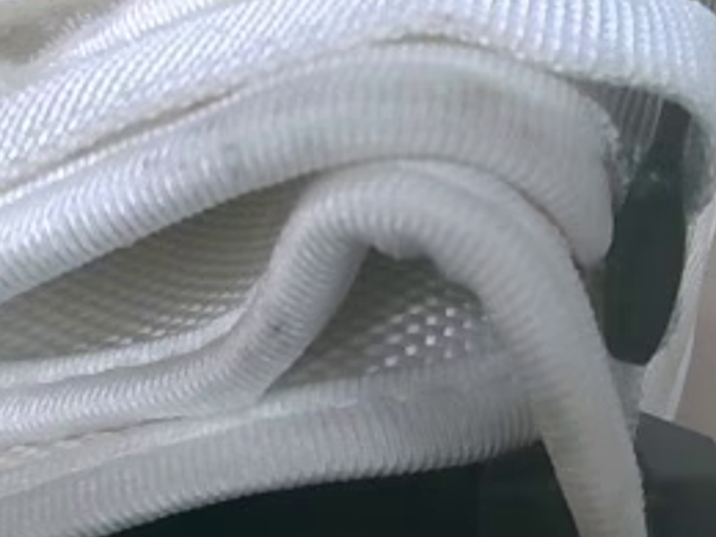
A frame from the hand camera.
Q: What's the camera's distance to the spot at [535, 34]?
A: approx. 7 cm
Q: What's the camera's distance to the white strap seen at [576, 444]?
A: approx. 7 cm
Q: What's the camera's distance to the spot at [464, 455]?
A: approx. 8 cm
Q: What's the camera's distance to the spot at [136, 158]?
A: approx. 8 cm
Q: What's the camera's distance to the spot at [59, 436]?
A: approx. 9 cm
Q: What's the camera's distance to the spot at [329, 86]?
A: approx. 7 cm
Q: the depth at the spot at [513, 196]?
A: approx. 7 cm
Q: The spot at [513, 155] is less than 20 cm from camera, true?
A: yes
